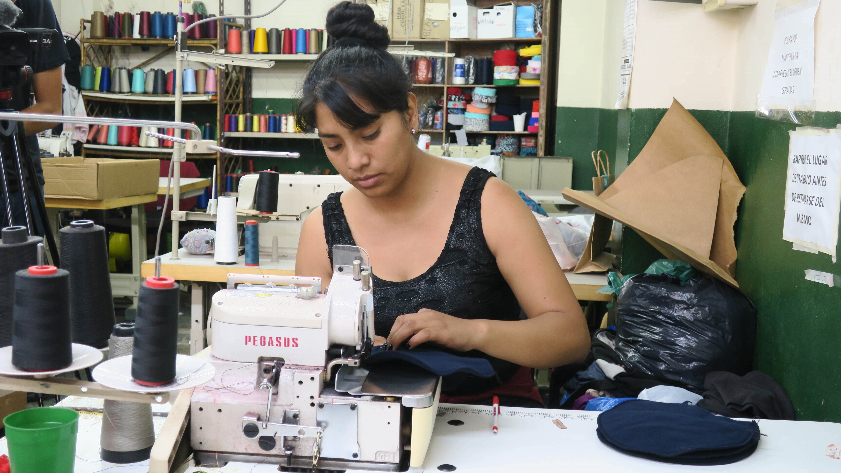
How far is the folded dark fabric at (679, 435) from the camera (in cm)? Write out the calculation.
Edges: (597, 422), (759, 439)
True size ≈ 24.8 cm
Size in the image = √((759 − 597)² + (439 − 422)²) = 163 px
Focal length ≈ 670 px
Distance from the camera = focal length × true size ÷ size in the image = 670 × 24.8 ÷ 163 = 101.9 cm
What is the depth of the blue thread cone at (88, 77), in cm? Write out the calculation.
Edges: (88, 65), (87, 89)
True size ≈ 24.1 cm
Size in the image = √((88 − 87)² + (89 − 65)²) = 24 px
Distance from the camera = focal length × true size ÷ size in the image = 670 × 24.1 ÷ 24 = 672.8 cm
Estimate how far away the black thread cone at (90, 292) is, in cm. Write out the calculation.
Edges: (80, 220), (95, 347)
True size ≈ 18.8 cm
Size in the image = √((95 − 80)² + (347 − 220)²) = 128 px
Distance from the camera = focal length × true size ÷ size in the image = 670 × 18.8 ÷ 128 = 98.4 cm
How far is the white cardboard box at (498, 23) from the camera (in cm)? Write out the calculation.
Edges: (477, 23), (515, 23)
True size ≈ 31.8 cm
Size in the image = 515 − 477 = 38 px
Distance from the camera = focal length × true size ÷ size in the image = 670 × 31.8 ÷ 38 = 560.7 cm
